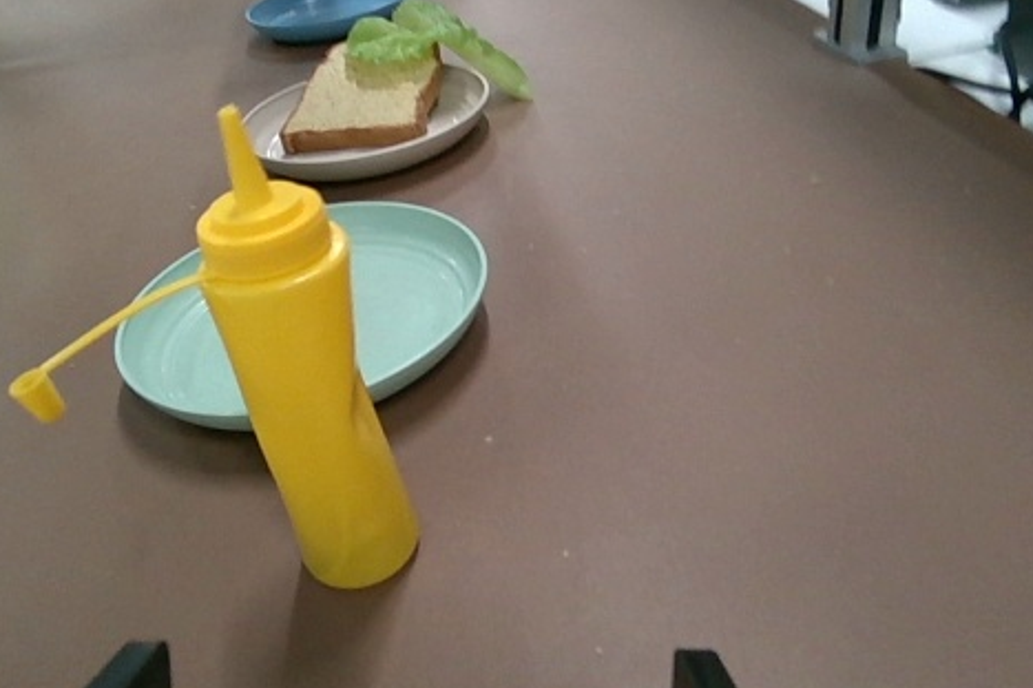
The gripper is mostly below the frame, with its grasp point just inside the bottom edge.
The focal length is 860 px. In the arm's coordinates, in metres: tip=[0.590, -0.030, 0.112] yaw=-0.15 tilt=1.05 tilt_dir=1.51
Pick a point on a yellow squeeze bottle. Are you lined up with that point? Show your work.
Yellow squeeze bottle: at (306, 394)
Going straight down, the gripper lands: below the picture
Gap right in the picture ≈ -0.048 m
Gap up in the picture ≈ 0.115 m
Picture right, in the arm's axes = (cos(yaw), sin(yaw)) = (cos(-0.15), sin(-0.15)) = (0.989, -0.149)
Picture up, in the arm's axes = (-sin(yaw), cos(yaw)) = (0.149, 0.989)
Move = gap right × picture right + gap up × picture up = -0.048 × (0.989, -0.149) + 0.115 × (0.149, 0.989) = (-0.030, 0.121) m
Goal = tip + move = (0.590, -0.030) + (-0.030, 0.121) = (0.560, 0.091) m
Length of the move = √((-0.030)² + 0.121²) = 0.125 m
Lined up (within 0.02 m)? 0.125 ≥ 0.02, so no
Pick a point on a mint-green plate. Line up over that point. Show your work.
Mint-green plate: at (425, 293)
Going straight down, the gripper lands: below the picture
Gap right in the picture ≈ -0.034 m
Gap up in the picture ≈ 0.301 m
Picture right, in the arm's axes = (cos(yaw), sin(yaw)) = (cos(-0.15), sin(-0.15)) = (0.989, -0.149)
Picture up, in the arm's axes = (-sin(yaw), cos(yaw)) = (0.149, 0.989)
Move = gap right × picture right + gap up × picture up = -0.034 × (0.989, -0.149) + 0.301 × (0.149, 0.989) = (0.011, 0.303) m
Goal = tip + move = (0.590, -0.030) + (0.011, 0.303) = (0.601, 0.273) m
Length of the move = √(0.011² + 0.303²) = 0.303 m
Already lined up (within 0.02 m)? 0.303 ≥ 0.02, so no
